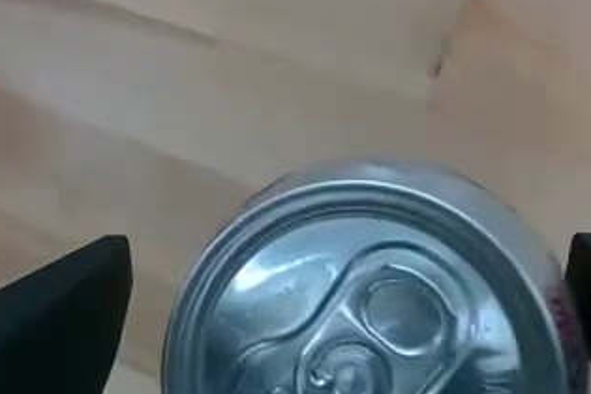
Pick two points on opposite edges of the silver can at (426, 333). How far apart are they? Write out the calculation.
True span: about 5.8 cm
Endpoints: (167, 333), (578, 333)
Apparent span = 578 - 167 = 411 px
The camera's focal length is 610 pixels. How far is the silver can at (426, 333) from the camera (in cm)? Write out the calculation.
Depth = focal length * true span / apparent span = 610 * 5.8 / 411 = 8.6 cm
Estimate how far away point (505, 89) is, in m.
0.20
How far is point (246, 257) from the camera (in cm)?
8.8
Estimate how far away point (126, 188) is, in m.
0.23
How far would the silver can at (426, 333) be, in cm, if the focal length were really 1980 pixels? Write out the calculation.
Depth = focal length * true span / apparent span = 1980 * 5.8 / 411 = 27.9 cm
